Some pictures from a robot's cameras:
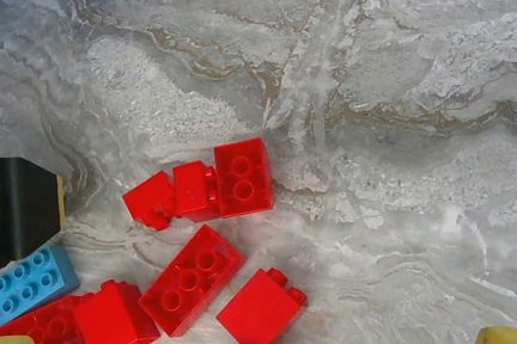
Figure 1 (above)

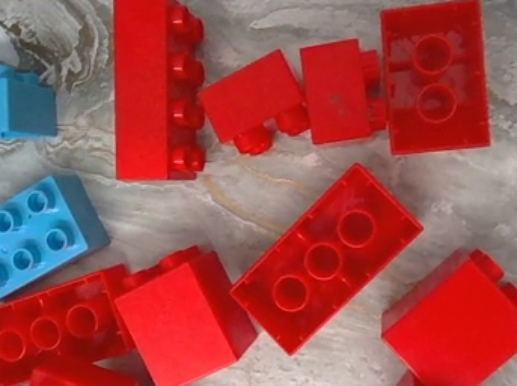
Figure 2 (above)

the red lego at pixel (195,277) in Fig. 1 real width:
3.5 cm
